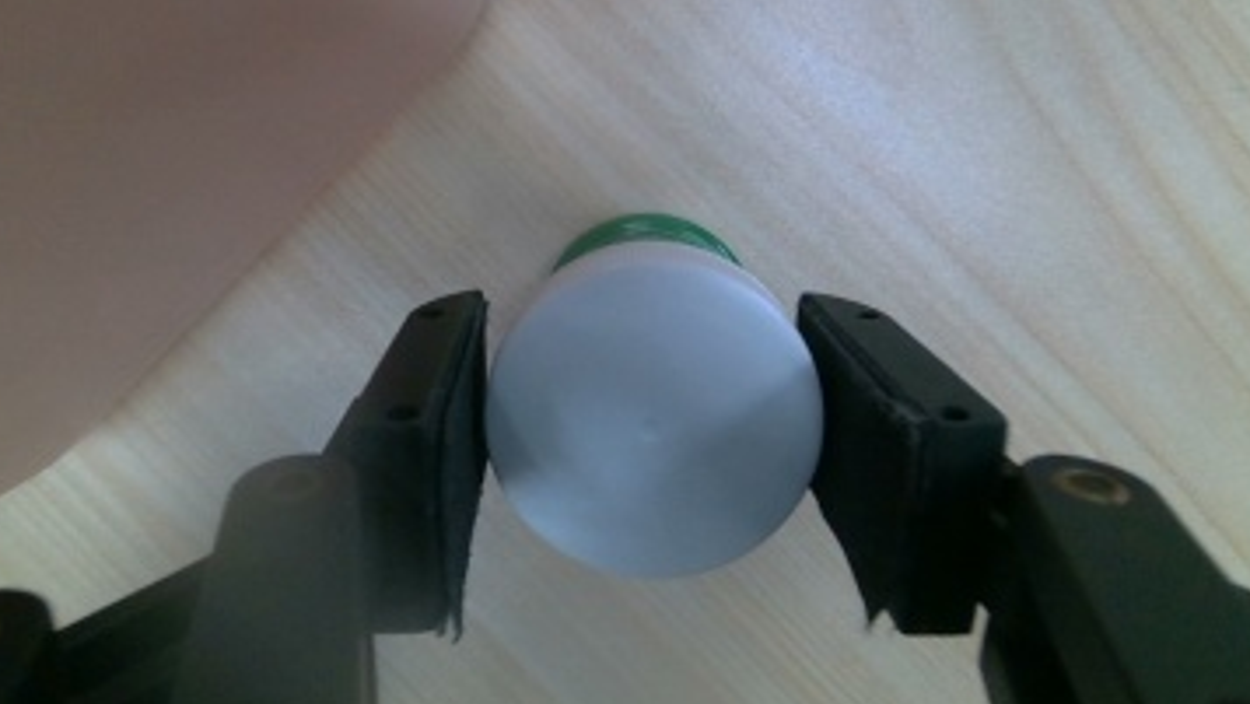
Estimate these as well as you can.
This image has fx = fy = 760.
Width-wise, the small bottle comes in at 4 centimeters.
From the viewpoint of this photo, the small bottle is 8 centimeters away.
